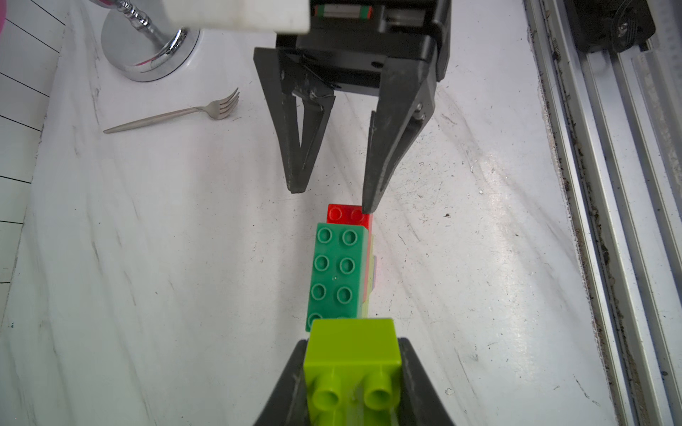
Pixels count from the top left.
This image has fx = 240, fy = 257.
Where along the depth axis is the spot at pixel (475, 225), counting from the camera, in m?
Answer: 0.250
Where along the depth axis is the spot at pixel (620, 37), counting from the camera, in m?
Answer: 0.251
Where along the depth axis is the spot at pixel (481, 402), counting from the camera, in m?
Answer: 0.221
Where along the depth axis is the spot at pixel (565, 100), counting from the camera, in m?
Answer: 0.265
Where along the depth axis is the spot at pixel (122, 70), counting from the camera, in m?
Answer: 0.347
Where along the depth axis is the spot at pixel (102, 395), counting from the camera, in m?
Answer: 0.265
